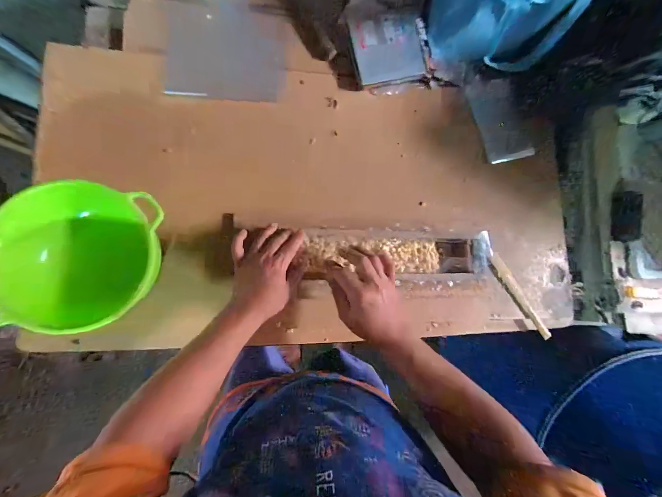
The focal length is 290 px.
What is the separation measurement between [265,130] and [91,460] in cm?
58.7

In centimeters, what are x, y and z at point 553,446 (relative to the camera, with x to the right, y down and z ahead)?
(86.1, 76.9, 113.4)

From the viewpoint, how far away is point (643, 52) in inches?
21.59

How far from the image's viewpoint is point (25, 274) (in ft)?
1.425

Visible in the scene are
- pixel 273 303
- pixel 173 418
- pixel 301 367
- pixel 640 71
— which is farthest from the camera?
pixel 301 367

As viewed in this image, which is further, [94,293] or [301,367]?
[301,367]

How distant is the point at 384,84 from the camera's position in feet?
2.028

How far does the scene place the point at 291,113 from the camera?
63.3 centimetres

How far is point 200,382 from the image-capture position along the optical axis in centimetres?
35.4

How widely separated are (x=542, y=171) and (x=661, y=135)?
1.102 ft

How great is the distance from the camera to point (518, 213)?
64.4 centimetres

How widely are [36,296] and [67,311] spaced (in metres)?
0.047

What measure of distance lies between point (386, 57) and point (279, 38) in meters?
0.222

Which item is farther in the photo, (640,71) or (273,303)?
(640,71)

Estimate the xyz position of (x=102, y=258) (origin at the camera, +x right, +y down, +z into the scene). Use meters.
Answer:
(-0.372, 0.017, 0.476)

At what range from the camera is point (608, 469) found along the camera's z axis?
1.022m

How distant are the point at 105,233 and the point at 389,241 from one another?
1.552 ft

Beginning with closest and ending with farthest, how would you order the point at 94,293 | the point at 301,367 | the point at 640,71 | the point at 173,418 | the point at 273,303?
the point at 173,418
the point at 273,303
the point at 94,293
the point at 640,71
the point at 301,367

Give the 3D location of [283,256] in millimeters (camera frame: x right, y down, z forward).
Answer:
(-71, 12, 435)

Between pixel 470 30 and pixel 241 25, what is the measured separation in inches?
17.92

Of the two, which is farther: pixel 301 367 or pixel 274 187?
pixel 301 367

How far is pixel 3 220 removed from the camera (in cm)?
40.0

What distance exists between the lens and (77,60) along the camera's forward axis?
515 mm
